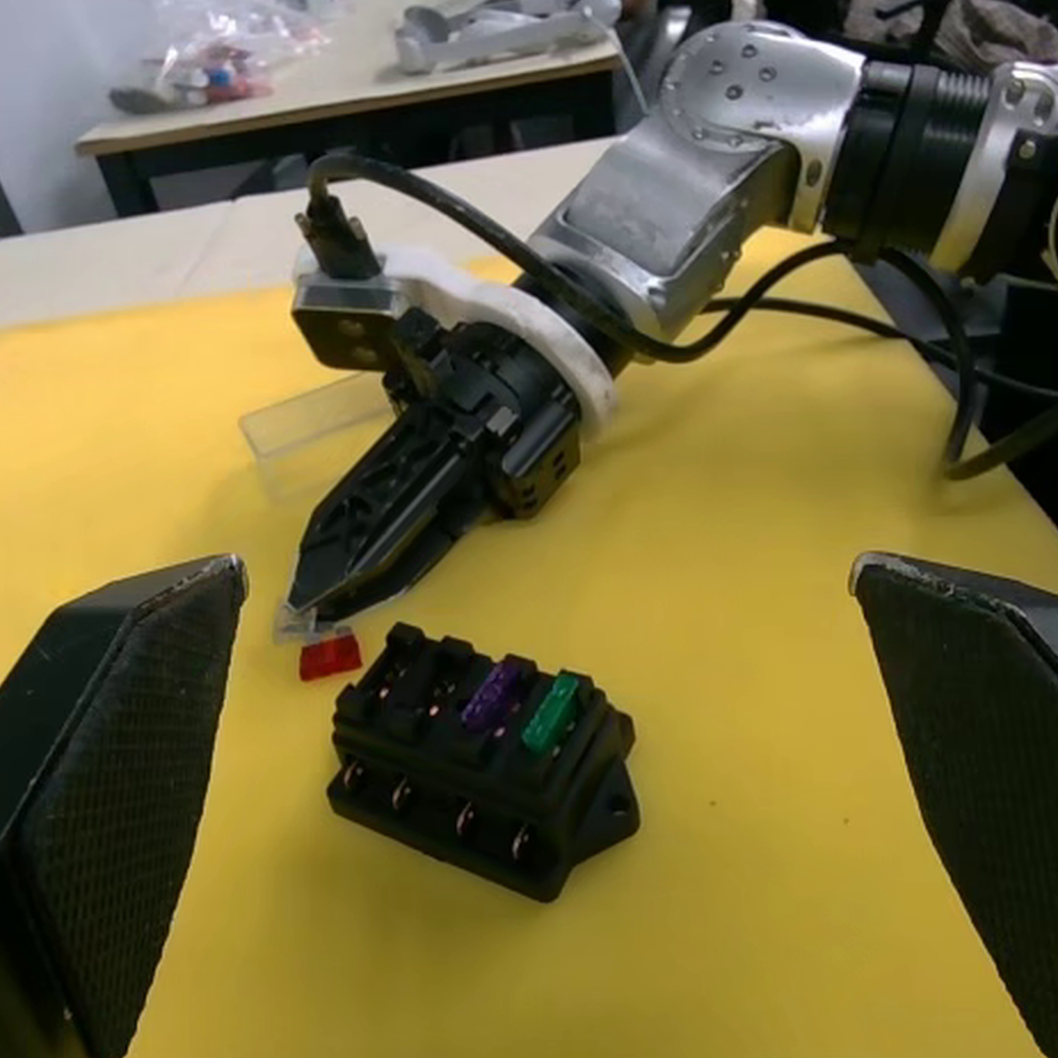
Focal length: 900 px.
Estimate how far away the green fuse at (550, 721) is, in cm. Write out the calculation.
True size ≈ 2.0 cm
Endpoints: (532, 751), (577, 679)
Size in pixels = √((577 − 532)² + (751 − 679)²) = 85 px
Distance from the camera = focal length × true size / size in pixels = 900 × 2.0 / 85 = 21.2 cm
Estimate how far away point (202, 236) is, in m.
0.675
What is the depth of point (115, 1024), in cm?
6.8
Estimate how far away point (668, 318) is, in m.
0.291
